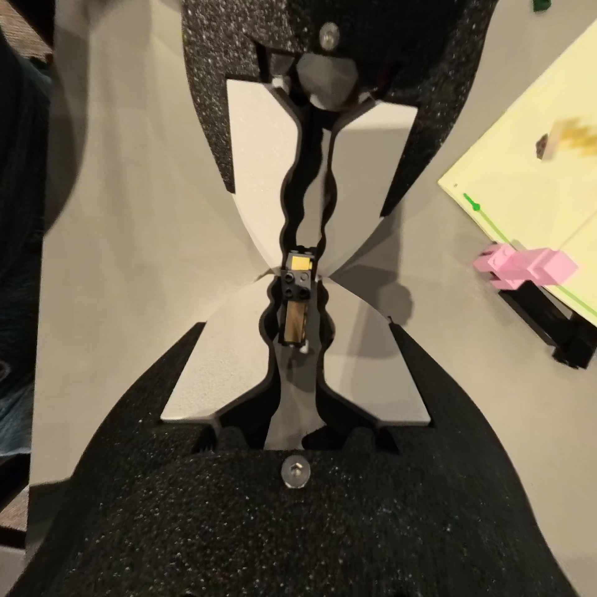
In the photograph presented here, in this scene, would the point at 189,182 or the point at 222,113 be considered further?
the point at 189,182

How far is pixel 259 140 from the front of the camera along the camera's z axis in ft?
0.321

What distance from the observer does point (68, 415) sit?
6.42 inches

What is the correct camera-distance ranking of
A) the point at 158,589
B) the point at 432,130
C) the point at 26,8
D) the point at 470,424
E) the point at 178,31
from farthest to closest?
the point at 26,8 > the point at 178,31 > the point at 432,130 > the point at 470,424 > the point at 158,589

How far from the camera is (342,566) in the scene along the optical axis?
3.9cm

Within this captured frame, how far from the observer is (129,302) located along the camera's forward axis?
16.0 cm

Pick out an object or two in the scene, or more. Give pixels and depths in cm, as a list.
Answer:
- dark grey studded brick (297,284): 13.9 cm
- pale green instruction booklet (533,145): 15.6 cm
- pink lego assembly (523,268): 13.1 cm

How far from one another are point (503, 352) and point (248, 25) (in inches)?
8.23

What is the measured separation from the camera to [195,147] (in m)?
0.155

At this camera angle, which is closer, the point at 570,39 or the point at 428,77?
the point at 428,77

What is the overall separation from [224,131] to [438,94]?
2.98 inches

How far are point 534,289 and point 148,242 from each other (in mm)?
241

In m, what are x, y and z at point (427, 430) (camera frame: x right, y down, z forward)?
(0.031, 0.032, 0.061)

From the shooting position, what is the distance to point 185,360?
78 mm

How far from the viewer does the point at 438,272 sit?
6.33 inches

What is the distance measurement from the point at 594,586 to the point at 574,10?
0.376m

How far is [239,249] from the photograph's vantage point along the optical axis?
0.521 ft

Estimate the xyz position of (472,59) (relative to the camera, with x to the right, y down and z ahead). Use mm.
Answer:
(52, -72, 76)
